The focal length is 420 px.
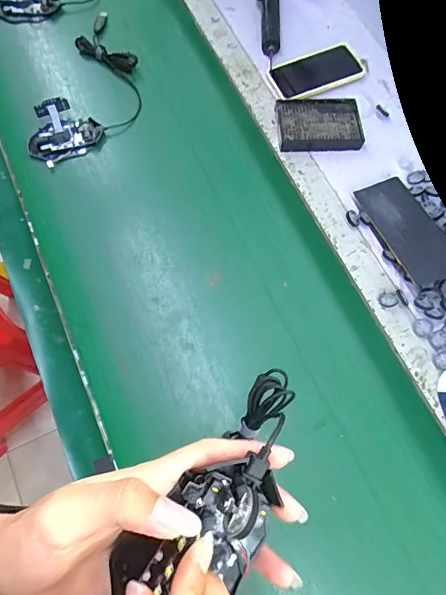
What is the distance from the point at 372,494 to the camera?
52.0 cm

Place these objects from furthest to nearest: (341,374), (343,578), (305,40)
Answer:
(305,40), (341,374), (343,578)

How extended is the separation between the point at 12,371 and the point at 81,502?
1.18m

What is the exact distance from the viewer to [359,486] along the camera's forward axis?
52.3 centimetres

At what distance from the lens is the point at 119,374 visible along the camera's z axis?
21.83 inches

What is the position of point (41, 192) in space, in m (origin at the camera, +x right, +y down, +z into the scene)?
(-0.281, -0.163, 0.643)

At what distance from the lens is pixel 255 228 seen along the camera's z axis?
620 millimetres

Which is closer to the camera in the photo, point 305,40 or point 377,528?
point 377,528

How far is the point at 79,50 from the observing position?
705 mm

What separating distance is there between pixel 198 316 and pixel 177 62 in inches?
18.21

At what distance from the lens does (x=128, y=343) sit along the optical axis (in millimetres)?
559

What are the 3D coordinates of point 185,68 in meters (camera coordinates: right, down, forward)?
(-0.065, -0.397, 0.722)

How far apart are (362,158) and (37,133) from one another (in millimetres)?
514

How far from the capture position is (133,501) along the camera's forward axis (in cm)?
18.2

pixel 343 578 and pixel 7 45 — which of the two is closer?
pixel 343 578

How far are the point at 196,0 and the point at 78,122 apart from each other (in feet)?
1.16

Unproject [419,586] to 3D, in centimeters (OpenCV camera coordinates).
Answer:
(22.5, 33.0, 47.5)

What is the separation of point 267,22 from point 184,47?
0.502 feet

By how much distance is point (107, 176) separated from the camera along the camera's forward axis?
0.65 meters

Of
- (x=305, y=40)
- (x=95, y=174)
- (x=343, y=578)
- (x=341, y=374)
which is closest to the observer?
(x=343, y=578)

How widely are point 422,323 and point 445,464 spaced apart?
183mm

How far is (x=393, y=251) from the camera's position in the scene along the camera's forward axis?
0.61m

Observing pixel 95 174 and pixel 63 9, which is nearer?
pixel 95 174
